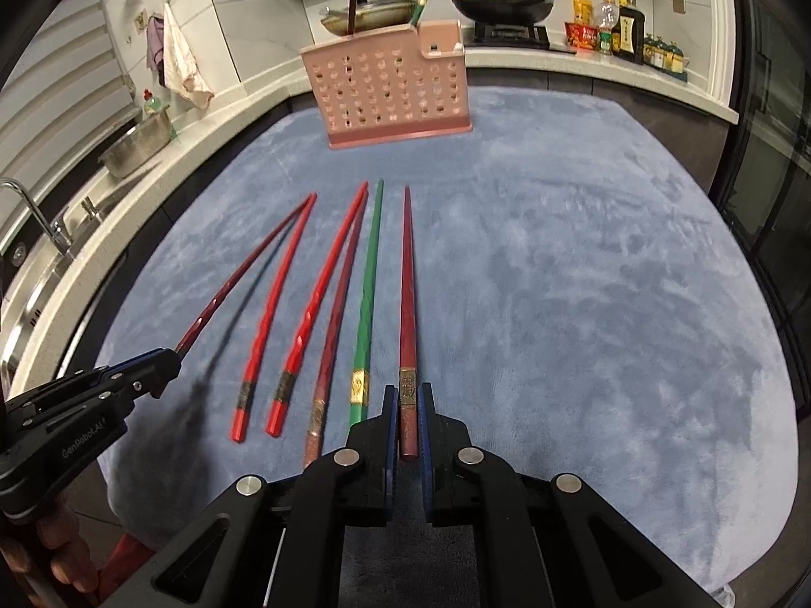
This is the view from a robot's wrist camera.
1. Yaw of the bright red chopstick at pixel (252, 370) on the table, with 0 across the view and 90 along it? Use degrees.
74
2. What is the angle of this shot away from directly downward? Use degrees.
39
